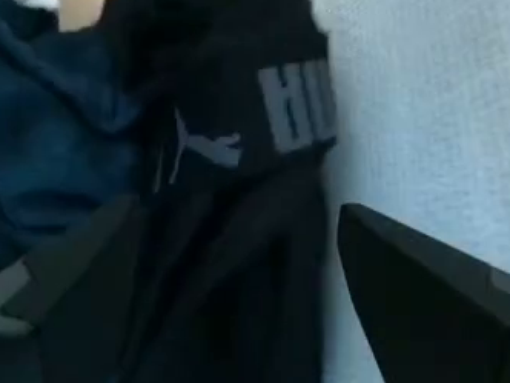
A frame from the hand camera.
Q: wrist camera vertical offset from the tool axis to the black garment at (208,16)
A: 0.041 m up
Q: How far does the arm still need to advance before the fingertips are even with the black garment at (208,16)?
A: 0.055 m
Q: How much lateral travel brings the tool tip in line with the black garment at (208,16)?
A: 0.005 m left
